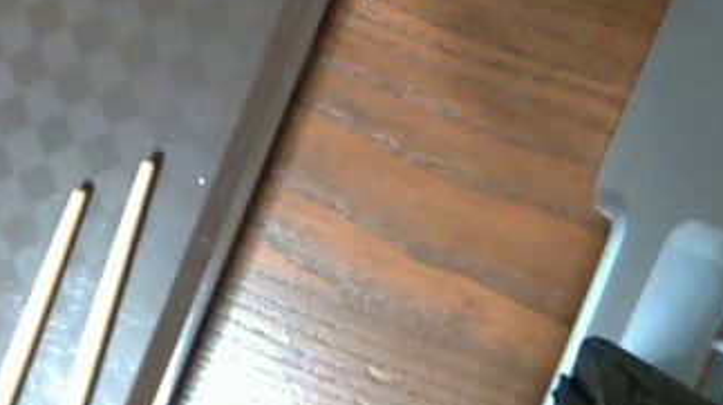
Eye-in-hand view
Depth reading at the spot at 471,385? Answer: 231 millimetres
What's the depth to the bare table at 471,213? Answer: 225 millimetres
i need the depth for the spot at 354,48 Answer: 221 millimetres
